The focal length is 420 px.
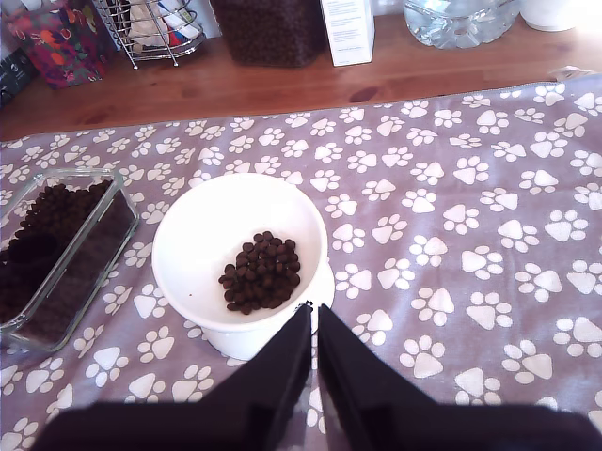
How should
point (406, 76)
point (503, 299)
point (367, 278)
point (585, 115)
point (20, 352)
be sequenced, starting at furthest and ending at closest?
point (406, 76)
point (585, 115)
point (20, 352)
point (367, 278)
point (503, 299)

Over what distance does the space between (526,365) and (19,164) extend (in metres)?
0.665

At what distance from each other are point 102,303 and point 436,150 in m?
0.367

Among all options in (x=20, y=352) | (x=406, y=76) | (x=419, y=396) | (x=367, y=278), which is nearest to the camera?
(x=419, y=396)

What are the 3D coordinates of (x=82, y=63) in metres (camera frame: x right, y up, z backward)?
(-0.379, 0.277, -0.721)

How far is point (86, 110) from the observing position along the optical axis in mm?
681

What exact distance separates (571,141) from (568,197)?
7.6cm

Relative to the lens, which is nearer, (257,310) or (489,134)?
(257,310)

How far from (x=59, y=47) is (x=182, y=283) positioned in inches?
23.14

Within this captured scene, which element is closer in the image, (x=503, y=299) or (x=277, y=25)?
(x=503, y=299)

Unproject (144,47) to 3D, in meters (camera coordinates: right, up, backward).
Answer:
(-0.272, 0.301, -0.714)

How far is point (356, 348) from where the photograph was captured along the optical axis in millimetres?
99

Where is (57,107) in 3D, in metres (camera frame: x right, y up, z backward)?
(-0.412, 0.199, -0.707)

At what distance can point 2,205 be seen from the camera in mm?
551

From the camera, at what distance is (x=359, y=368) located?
3.56 inches

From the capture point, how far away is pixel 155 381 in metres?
0.342

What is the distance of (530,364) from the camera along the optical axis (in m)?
0.292

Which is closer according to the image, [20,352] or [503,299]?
[503,299]

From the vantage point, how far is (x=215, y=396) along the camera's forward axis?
3.10 inches

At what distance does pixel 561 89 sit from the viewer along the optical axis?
46.4 centimetres

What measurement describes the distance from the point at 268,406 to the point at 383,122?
46.3 cm

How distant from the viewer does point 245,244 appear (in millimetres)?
358

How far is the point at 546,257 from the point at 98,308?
397 mm
